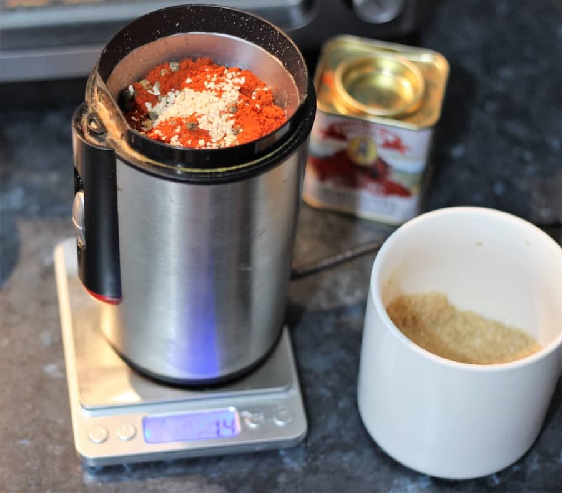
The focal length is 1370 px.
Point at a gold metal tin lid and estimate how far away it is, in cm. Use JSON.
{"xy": [380, 50], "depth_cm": 71.2}
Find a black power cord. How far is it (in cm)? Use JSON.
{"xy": [335, 258], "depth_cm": 69.1}
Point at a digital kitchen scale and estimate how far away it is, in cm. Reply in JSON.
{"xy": [165, 408], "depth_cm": 63.5}
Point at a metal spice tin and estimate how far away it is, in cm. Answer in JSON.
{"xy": [374, 127], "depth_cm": 67.1}
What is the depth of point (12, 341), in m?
0.66
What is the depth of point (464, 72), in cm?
79.3
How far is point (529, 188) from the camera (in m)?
0.74
